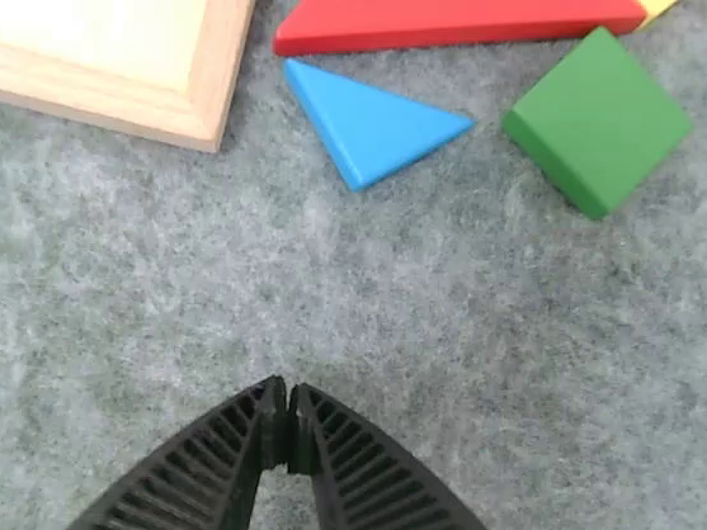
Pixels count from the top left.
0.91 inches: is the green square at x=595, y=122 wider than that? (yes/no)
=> yes
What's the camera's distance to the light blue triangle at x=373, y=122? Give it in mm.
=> 137
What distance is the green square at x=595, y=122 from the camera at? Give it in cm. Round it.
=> 14
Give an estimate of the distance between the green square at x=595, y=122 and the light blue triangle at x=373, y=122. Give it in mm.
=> 55
